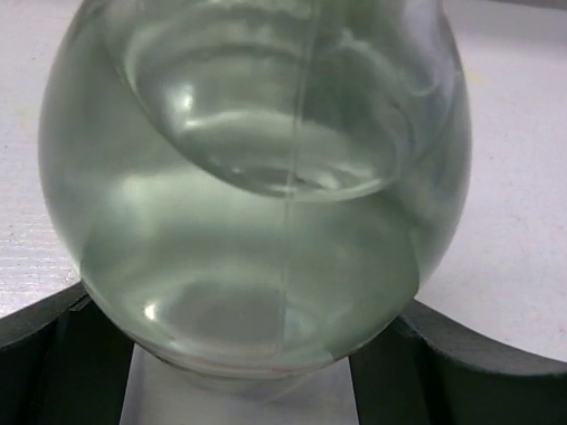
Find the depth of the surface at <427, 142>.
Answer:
~22 cm
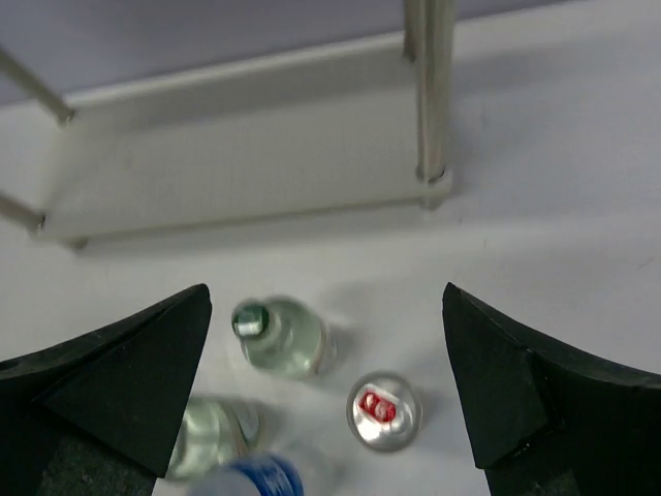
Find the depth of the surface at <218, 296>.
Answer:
~47 cm
